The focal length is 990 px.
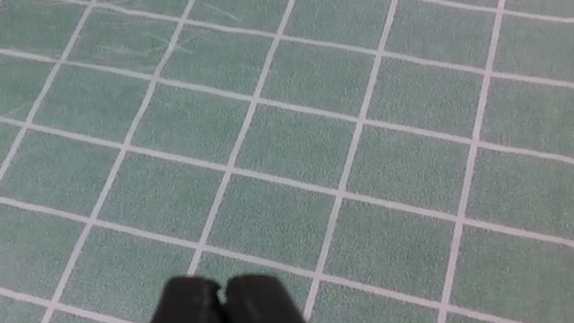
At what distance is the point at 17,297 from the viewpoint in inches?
15.22

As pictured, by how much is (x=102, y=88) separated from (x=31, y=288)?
0.347ft

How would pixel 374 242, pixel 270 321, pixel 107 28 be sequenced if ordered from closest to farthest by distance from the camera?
pixel 270 321 → pixel 374 242 → pixel 107 28

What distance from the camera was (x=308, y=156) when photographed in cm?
42.6

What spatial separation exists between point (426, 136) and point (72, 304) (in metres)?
0.163

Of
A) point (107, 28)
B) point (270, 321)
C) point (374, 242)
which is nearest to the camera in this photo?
point (270, 321)

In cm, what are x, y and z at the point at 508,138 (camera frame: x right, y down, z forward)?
(9.2, -1.0, 42.9)

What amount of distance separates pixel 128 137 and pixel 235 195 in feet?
0.188

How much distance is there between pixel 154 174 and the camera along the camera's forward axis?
422 mm

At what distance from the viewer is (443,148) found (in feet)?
1.398

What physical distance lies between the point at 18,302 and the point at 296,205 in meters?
0.118

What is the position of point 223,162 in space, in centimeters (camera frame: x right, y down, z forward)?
(-2.7, 0.0, 42.5)

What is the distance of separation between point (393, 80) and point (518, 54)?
2.27 inches

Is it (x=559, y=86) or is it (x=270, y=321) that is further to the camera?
(x=559, y=86)

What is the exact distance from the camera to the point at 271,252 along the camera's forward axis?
0.397 meters

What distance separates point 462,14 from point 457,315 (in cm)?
15.9

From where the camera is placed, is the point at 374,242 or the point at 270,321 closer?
the point at 270,321

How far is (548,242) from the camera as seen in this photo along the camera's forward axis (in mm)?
397

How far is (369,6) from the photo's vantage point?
0.479 metres

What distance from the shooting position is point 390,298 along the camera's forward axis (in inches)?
15.09

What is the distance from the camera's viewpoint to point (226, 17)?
1.568ft

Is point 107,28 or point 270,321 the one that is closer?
point 270,321

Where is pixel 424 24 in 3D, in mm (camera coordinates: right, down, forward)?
(64, -64, 471)
